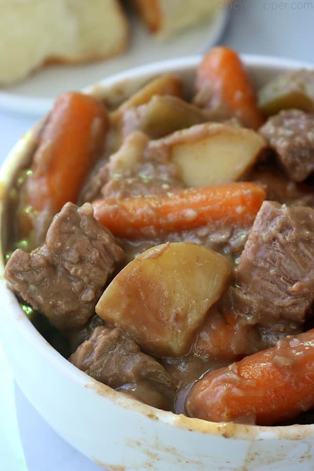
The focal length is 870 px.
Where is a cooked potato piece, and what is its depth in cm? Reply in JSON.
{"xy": [165, 295], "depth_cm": 24.5}
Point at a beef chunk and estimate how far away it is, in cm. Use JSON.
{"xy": [66, 267], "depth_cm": 25.7}
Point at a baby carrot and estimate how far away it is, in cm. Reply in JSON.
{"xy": [180, 209], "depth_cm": 27.4}
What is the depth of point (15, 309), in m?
0.251
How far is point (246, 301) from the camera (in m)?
0.253
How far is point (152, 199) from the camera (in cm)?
27.8
